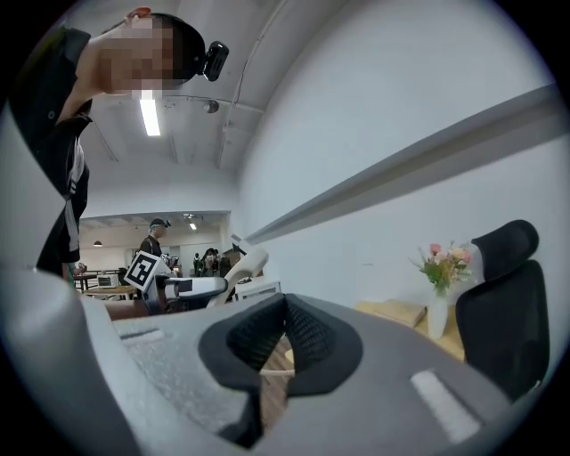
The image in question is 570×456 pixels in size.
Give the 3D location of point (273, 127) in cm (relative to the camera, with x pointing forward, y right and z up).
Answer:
(144.6, -14.2, 121.6)

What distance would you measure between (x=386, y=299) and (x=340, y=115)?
117.4cm

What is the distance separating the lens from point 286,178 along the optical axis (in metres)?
1.248

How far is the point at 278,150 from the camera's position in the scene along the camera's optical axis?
1365 millimetres

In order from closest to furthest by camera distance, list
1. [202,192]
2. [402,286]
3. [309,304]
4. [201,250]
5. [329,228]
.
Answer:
[309,304], [402,286], [329,228], [202,192], [201,250]

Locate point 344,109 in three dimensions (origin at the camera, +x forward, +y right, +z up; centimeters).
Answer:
(64.9, 37.0, 72.9)

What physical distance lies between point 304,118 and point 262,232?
1.645 metres

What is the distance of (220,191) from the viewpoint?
2.795 m

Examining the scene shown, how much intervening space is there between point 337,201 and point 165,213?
314.6cm

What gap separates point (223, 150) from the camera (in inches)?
93.36

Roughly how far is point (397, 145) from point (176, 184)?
3.475 metres

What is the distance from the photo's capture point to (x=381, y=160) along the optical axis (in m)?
0.525

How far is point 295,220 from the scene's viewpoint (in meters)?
1.412

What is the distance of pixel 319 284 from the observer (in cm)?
113.9

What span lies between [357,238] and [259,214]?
1349mm

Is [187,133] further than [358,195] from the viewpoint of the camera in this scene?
Yes

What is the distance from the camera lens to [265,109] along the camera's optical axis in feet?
5.399

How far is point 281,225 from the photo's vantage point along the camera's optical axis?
1.657m

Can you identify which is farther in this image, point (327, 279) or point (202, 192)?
point (202, 192)

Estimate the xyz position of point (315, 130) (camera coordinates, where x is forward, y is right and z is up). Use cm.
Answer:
(87.5, 22.8, 71.9)

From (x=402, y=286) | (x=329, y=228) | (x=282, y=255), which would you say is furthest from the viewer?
(x=282, y=255)

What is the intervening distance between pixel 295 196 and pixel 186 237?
4528 mm

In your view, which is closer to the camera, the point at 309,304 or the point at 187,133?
the point at 309,304
